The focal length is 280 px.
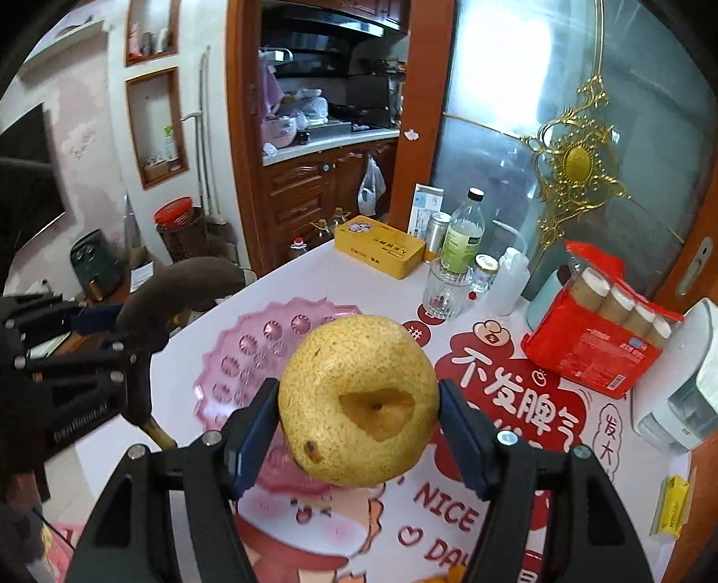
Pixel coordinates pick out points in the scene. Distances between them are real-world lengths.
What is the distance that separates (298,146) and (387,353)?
1.439 m

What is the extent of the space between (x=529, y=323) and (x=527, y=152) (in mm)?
352

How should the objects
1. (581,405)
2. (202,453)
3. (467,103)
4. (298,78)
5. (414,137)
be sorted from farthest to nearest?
(298,78) > (414,137) > (467,103) > (581,405) > (202,453)

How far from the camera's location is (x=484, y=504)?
0.253 m

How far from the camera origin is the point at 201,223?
1.157 m

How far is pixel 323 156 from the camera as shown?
1421 mm

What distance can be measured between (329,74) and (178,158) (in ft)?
4.162

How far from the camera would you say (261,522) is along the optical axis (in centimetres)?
22.9

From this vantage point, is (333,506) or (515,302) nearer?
(333,506)

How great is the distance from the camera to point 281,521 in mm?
234

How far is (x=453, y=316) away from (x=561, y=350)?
0.705ft

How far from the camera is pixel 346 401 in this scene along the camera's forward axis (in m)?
0.089

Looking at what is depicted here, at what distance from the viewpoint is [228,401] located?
31.0 cm

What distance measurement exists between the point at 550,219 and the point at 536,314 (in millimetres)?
203

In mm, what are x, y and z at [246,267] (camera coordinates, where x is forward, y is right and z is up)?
(1439, -614, 135)

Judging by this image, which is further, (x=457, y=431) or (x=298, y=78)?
(x=298, y=78)

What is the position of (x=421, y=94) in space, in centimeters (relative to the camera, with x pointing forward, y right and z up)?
(48.2, 13.4, 43.0)

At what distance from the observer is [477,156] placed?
51.7 cm

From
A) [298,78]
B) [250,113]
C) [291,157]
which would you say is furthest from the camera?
[298,78]

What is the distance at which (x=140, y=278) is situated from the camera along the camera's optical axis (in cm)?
105.5

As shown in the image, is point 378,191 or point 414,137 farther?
point 378,191

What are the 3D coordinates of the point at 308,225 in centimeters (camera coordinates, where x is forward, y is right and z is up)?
(157.7, -29.6, 38.9)

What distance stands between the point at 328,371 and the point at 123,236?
164.2 cm
